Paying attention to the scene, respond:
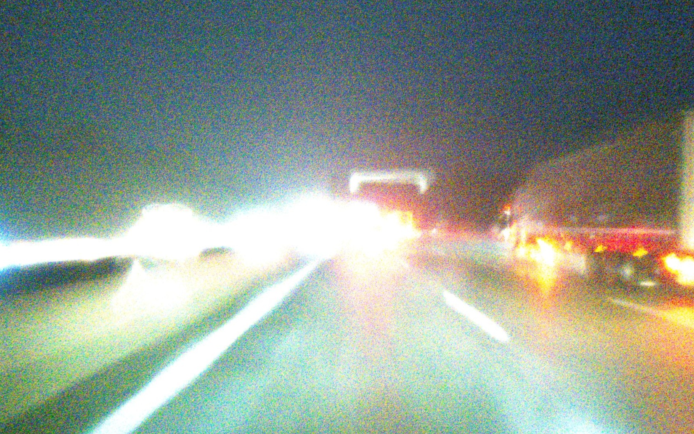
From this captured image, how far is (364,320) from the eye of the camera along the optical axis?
10.9 meters

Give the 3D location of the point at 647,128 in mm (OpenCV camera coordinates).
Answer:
(7248, -2033, 16145)

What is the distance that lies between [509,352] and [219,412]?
13.3ft

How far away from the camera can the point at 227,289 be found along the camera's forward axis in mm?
14147

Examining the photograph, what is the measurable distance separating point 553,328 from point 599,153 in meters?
10.4

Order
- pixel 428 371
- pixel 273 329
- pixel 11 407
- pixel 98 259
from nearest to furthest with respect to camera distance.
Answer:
pixel 11 407
pixel 428 371
pixel 273 329
pixel 98 259

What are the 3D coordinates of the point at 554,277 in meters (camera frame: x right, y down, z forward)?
(7.34, 2.03, 23.67)

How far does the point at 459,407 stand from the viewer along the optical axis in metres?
5.68

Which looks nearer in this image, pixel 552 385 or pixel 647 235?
pixel 552 385

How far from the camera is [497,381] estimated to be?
21.6 feet

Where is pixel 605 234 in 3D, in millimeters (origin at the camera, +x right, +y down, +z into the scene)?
(7269, 476, 18839)

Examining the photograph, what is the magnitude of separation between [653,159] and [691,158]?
0.73m

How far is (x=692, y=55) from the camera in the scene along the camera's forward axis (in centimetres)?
1324

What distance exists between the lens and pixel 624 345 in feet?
28.3

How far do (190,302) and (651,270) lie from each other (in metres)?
11.1

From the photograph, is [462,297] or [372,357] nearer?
[372,357]

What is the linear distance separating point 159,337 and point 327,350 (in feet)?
8.17

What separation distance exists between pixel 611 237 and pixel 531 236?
856 centimetres

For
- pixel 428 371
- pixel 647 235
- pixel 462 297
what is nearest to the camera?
pixel 428 371

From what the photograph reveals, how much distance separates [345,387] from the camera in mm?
6391

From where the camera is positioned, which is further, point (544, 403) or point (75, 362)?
point (75, 362)

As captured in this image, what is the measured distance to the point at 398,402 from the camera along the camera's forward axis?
19.5 feet

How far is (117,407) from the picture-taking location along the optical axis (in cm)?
551
